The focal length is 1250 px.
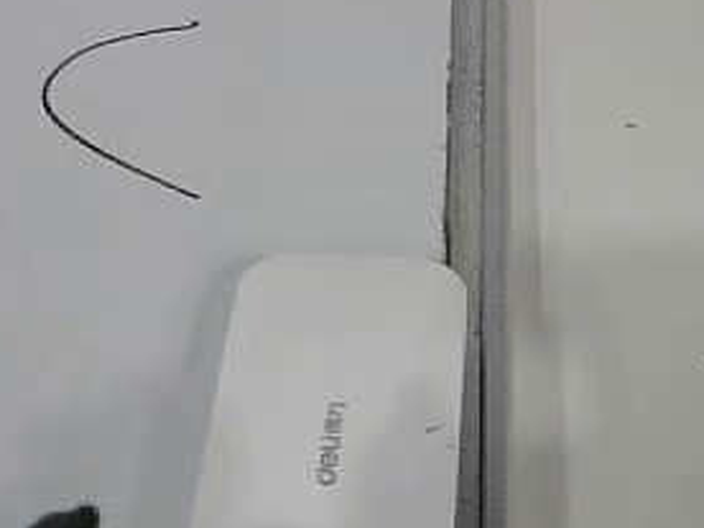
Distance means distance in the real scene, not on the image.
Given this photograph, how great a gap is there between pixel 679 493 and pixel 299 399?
0.111 m

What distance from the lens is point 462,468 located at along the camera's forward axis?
0.331 meters

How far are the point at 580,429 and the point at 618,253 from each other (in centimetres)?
6.6

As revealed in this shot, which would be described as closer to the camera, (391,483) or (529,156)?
(391,483)

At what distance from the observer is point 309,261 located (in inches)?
13.52

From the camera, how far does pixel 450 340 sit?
0.319 metres

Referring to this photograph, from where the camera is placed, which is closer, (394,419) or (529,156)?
(394,419)

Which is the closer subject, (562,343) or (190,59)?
(562,343)

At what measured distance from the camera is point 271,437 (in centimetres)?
29.9

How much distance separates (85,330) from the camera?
0.363 metres

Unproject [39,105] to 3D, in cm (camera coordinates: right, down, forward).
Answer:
(-10.1, -5.1, 41.8)

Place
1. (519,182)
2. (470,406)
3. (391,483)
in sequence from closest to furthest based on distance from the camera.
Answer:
(391,483) → (470,406) → (519,182)

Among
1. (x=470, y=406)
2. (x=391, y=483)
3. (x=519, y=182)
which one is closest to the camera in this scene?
(x=391, y=483)

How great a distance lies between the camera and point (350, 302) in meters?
0.330

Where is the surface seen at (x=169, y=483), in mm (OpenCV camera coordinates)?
(-48, 58, 332)

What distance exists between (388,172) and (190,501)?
12.5 centimetres

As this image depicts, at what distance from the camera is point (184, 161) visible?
40.2 centimetres

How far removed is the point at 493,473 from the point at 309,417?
0.060 meters

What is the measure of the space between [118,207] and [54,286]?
0.034 m

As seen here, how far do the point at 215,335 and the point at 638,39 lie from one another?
7.59 inches

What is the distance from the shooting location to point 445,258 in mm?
375

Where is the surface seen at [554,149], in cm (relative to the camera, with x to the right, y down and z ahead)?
(6.7, -3.8, 41.3)

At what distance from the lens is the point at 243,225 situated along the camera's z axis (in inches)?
15.17
